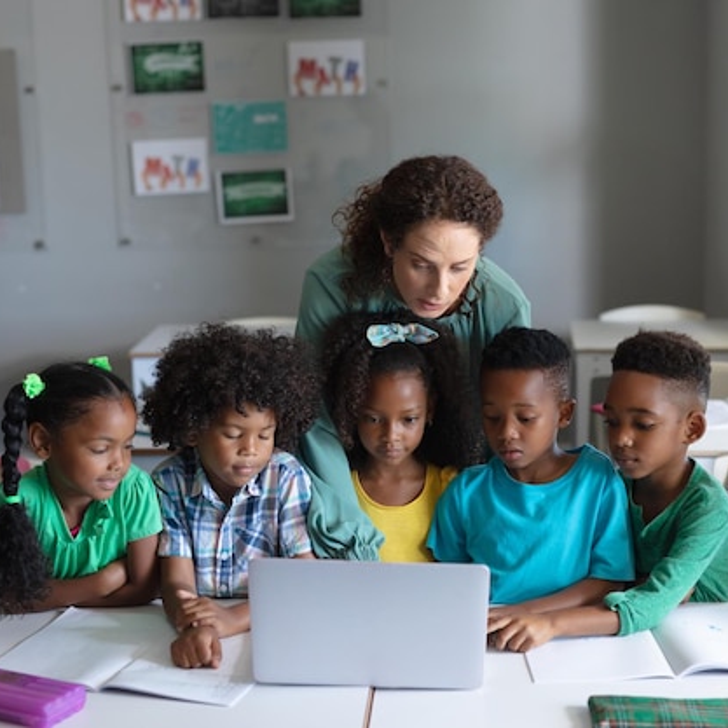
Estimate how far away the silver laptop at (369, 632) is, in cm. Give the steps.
Edge pixels: (250, 620), (487, 628)
Actual size ≈ 30.8 cm
Size in pixels = sqrt((487 - 250)^2 + (628 - 620)^2) = 237 px
Focal length ≈ 1240 px
Distance = focal length * actual size / size in pixels = 1240 * 30.8 / 237 = 161.1 cm
